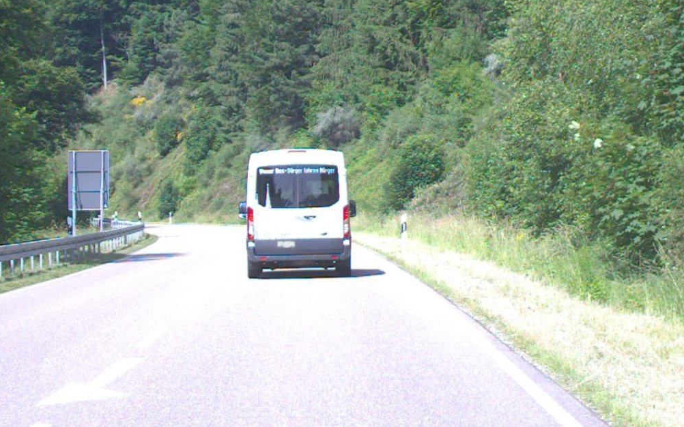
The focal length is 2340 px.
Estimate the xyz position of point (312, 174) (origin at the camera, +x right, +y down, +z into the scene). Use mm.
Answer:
(-557, -729, 43857)

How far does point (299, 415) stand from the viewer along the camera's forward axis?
54.1 ft

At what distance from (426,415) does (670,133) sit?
1864cm

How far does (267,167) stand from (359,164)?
1728mm

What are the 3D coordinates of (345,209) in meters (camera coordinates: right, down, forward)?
(0.07, -0.08, 43.75)

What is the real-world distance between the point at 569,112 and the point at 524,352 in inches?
672

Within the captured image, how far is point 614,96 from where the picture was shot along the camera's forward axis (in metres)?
38.1

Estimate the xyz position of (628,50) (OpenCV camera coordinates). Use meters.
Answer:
(4.63, -2.61, 37.78)

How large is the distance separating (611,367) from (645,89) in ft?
54.5

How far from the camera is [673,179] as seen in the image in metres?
35.8

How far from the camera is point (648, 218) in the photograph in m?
34.8

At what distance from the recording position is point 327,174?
43.8 meters

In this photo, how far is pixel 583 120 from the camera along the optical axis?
38936 mm

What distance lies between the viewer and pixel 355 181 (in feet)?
144

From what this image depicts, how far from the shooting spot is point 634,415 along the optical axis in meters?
16.4

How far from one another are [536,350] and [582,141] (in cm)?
1603

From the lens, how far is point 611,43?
37.5 metres
